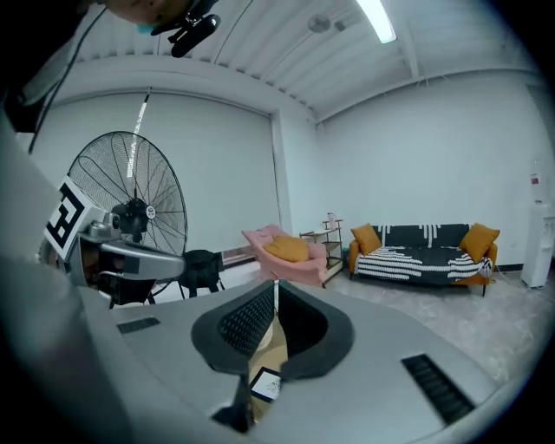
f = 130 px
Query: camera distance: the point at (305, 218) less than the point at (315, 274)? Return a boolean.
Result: false
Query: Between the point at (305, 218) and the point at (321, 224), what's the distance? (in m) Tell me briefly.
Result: 0.42 metres or so.
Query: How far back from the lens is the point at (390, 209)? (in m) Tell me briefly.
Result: Its depth is about 1.57 metres.
